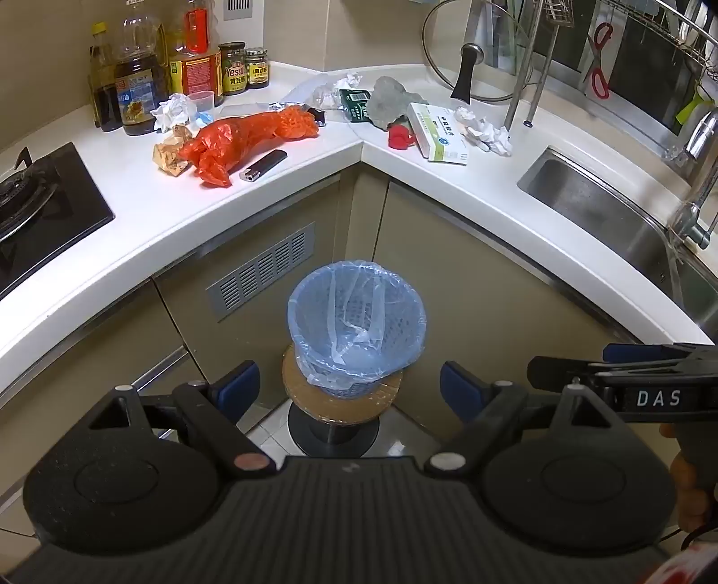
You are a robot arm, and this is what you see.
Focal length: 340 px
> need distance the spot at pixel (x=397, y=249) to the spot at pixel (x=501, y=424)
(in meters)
0.576 meters.
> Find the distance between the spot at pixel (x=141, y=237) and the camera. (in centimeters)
32.7 centimeters.
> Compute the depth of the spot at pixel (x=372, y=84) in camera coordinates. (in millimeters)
738 millimeters.
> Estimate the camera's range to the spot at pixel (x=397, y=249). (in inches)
25.1 inches.
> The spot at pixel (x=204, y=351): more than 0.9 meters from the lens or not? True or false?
False.
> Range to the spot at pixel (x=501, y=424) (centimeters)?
7.4 centimeters.
